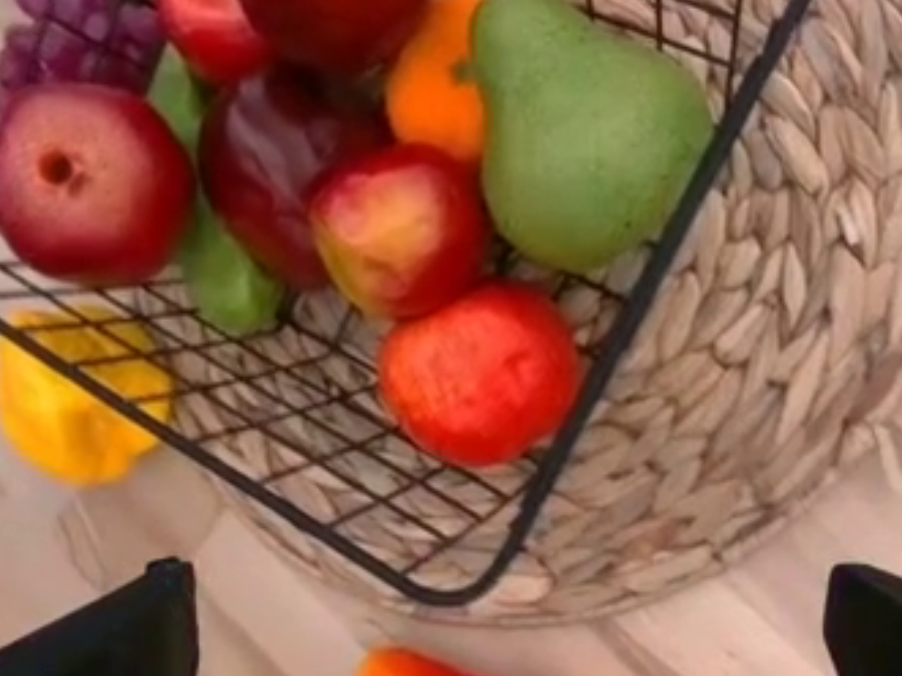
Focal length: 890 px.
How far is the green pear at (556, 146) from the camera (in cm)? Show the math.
True span ≈ 7.2 cm
Opposite edges: (506, 237), (618, 37)
Span in pixels = √((618 - 506)² + (237 - 37)²) = 229 px
Distance from the camera = focal length × true span / span in pixels = 890 × 7.2 / 229 = 28.0 cm
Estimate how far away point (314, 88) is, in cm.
34.7
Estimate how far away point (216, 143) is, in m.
0.351
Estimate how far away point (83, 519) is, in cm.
48.4
